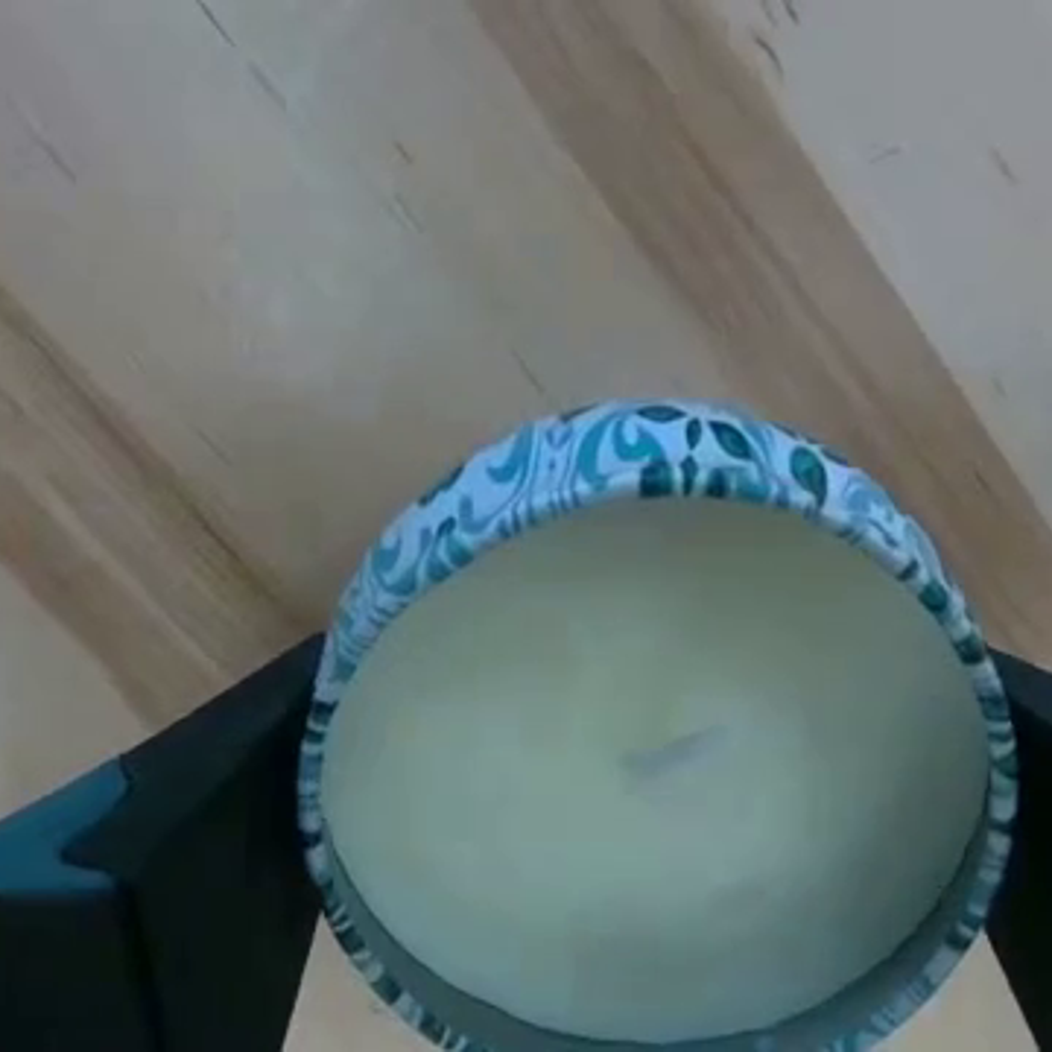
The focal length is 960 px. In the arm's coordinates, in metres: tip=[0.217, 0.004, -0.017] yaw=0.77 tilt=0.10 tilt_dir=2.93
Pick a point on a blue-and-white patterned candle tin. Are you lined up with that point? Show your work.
Blue-and-white patterned candle tin: at (653, 764)
Spot straight below the gripper: (653, 690)
Gap right in the image ≈ -0.001 m
Gap up in the image ≈ 0.004 m
Image right, in the arm's axes = (cos(yaw), sin(yaw)) = (cos(0.77), sin(0.77)) = (0.718, 0.696)
Image up, in the arm's axes = (-sin(yaw), cos(yaw)) = (-0.696, 0.718)
Move = gap right × image right + gap up × image up = -0.001 × (0.718, 0.696) + 0.004 × (-0.696, 0.718) = (-0.004, 0.002) m
Goal = tip + move = (0.217, 0.004) + (-0.004, 0.002) = (0.213, 0.006) m
Distance to move = √((-0.004)² + 0.002²) = 0.004 m
Lined up (within 0.02 m)? 0.004 < 0.02, so yes
